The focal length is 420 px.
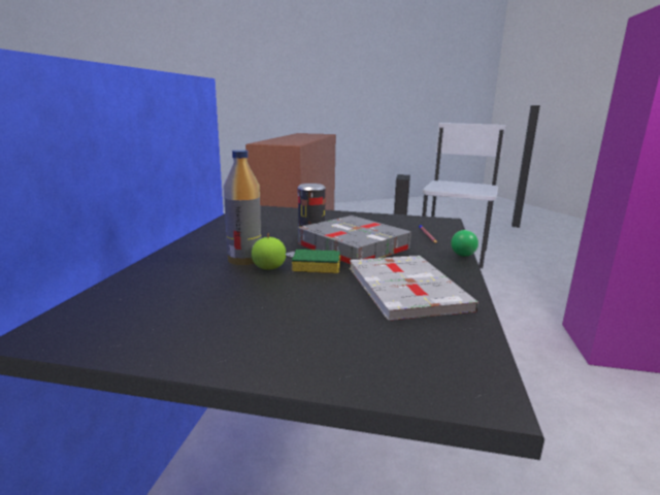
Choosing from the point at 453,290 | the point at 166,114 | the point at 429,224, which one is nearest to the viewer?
the point at 453,290

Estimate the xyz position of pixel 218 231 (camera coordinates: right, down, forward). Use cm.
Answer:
(-28.0, -4.0, 106.1)

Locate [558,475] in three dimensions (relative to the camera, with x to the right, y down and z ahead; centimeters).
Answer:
(62.4, 62.4, 115.8)

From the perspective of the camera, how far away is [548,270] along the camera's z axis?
2631mm

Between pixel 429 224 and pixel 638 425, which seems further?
pixel 638 425

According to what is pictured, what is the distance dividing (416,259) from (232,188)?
15.03 inches

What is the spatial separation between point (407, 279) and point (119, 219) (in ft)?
2.003

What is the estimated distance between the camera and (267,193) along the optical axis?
1.806 metres

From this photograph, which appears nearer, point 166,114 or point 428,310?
point 428,310

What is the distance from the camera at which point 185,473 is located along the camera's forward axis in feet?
3.745

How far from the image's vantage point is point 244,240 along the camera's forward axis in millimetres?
828

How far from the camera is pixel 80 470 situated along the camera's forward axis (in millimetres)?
841

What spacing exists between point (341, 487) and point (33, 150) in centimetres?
102.8

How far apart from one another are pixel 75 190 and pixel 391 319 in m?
0.608

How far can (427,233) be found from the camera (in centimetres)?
105.6

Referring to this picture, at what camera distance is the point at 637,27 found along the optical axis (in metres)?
1.485

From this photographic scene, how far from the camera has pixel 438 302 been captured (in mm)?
658
